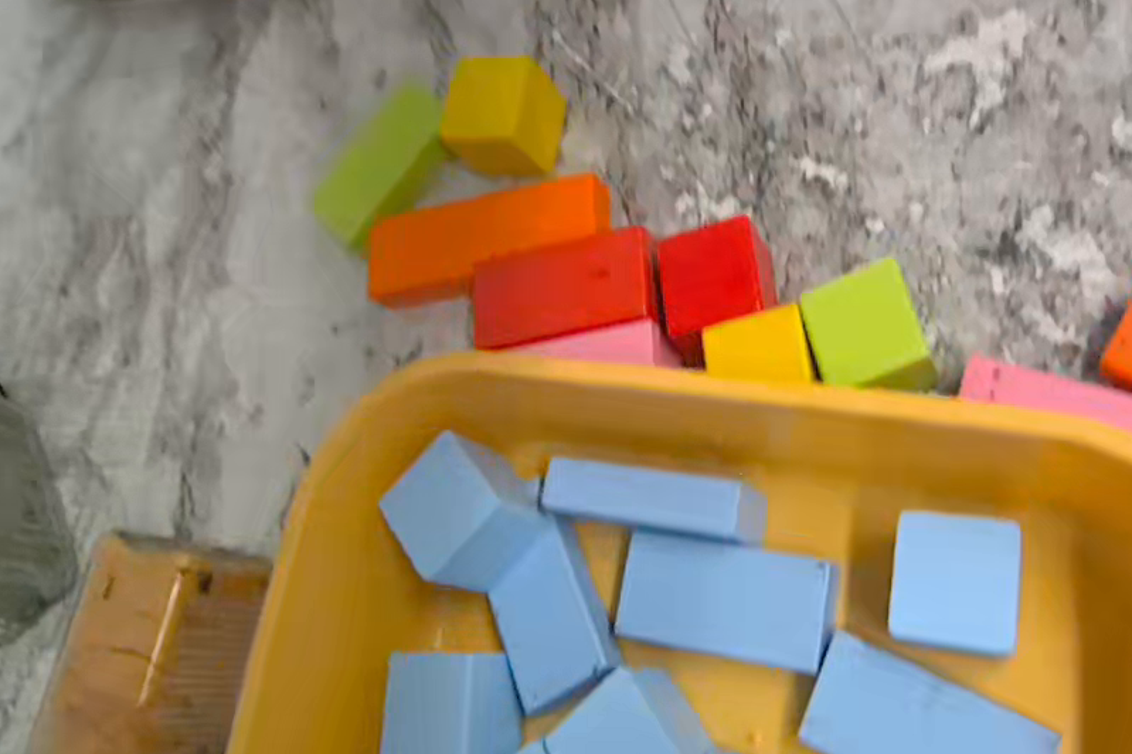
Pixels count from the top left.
If this photo were printed on clear film and viewed from the back, would the yellow cube at (502, 116) be on the left or right of the long blue block at (937, 743)? Return JSON.
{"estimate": "right"}
In a copy of this image mirrored left-to-right, is the yellow cube at (502, 116) to the left or right of the long blue block at (937, 743)? Return JSON.
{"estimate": "right"}
Reading the picture as a north-up map, is the long blue block at (937, 743) further north than the yellow cube at (502, 116)? Return JSON.
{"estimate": "no"}
